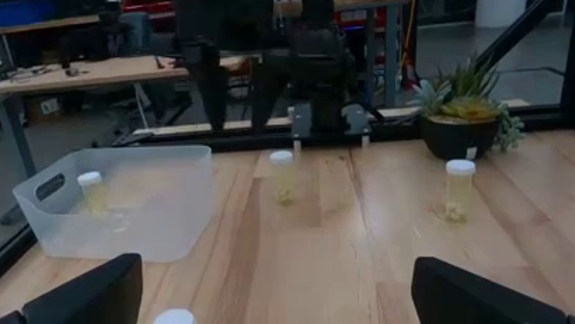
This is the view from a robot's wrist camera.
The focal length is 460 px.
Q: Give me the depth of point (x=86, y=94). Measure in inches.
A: 180.3
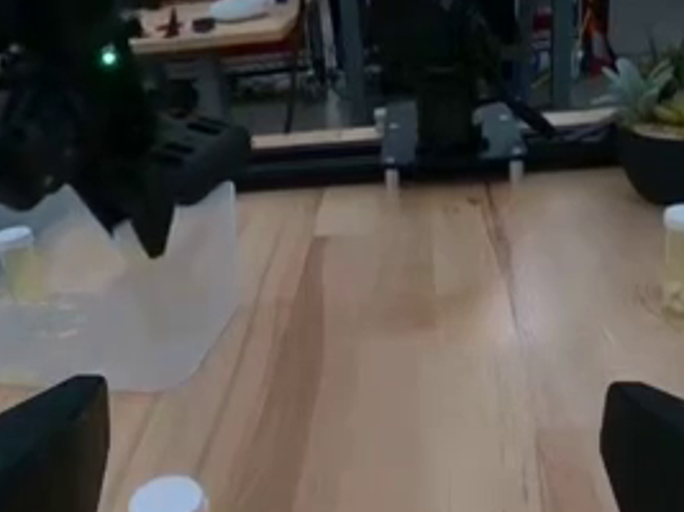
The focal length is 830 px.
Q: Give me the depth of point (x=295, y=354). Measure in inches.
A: 19.2
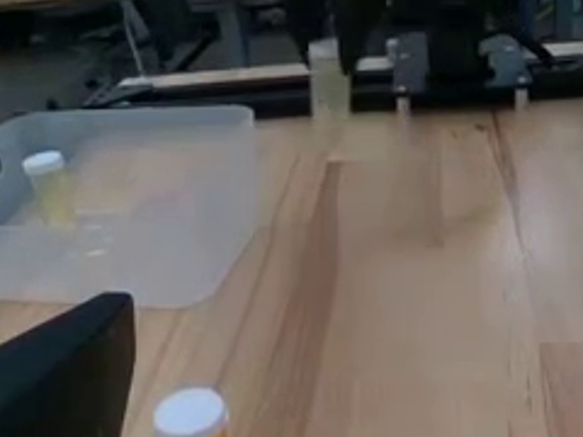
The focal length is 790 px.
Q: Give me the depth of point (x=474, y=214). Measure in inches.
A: 21.0
